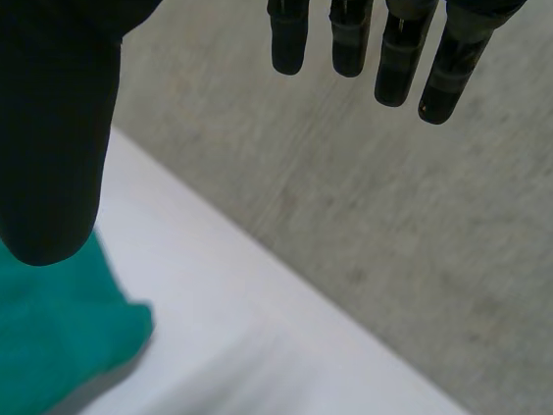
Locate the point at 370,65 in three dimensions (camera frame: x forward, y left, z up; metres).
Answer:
(0.638, -0.154, 0.235)

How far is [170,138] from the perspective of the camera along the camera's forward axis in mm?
828

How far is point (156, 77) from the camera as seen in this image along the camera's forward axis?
0.83 metres

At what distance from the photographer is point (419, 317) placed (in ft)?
2.10

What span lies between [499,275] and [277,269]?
1.175ft

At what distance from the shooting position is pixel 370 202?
2.164 feet

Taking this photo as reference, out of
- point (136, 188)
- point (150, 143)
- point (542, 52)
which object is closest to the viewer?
point (542, 52)

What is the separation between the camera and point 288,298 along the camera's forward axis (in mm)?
637

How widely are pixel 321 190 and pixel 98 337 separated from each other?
448mm

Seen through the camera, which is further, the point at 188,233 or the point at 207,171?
the point at 207,171

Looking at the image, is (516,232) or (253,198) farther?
(253,198)

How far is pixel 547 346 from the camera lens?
0.57 metres

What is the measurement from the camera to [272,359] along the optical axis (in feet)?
1.60

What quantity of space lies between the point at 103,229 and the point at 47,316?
8.28 inches

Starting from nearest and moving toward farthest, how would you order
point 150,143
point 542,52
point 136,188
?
point 542,52 < point 136,188 < point 150,143

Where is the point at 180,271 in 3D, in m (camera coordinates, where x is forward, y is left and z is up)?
(0.550, 0.137, -0.091)

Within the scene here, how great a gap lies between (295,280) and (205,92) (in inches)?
16.24

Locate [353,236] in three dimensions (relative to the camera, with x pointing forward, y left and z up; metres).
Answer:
(0.676, -0.134, -0.051)

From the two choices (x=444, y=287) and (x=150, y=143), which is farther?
(x=150, y=143)

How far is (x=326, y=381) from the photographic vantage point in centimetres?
50.6

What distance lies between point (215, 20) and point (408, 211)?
1.698ft

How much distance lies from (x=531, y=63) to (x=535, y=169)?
0.15 metres

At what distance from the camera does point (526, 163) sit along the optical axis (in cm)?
56.0
